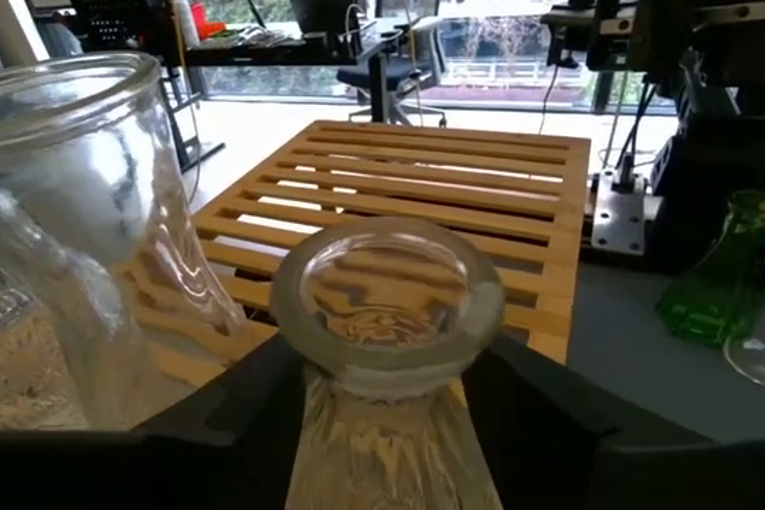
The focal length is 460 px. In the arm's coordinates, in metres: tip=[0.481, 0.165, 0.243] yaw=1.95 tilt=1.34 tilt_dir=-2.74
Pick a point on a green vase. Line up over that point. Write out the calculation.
Green vase: pixel (711, 302)
Spot straight below the gripper: (382, 339)
Gap right in the image ≈ 0.291 m
Gap up in the image ≈ 0.228 m
Image right, in the arm's axes = (cos(yaw), sin(yaw)) = (cos(1.95), sin(1.95)) = (-0.370, 0.929)
Image up, in the arm's axes = (-sin(yaw), cos(yaw)) = (-0.929, -0.370)
Move = gap right × image right + gap up × image up = 0.291 × (-0.370, 0.929) + 0.228 × (-0.929, -0.370) = (-0.319, 0.186) m
Target = tip + move = (0.481, 0.165) + (-0.319, 0.186) = (0.162, 0.351) m
Length of the move = √((-0.319)² + 0.186²) = 0.369 m
Lined up before moving (within 0.02 m)? 0.369 ≥ 0.02, so no
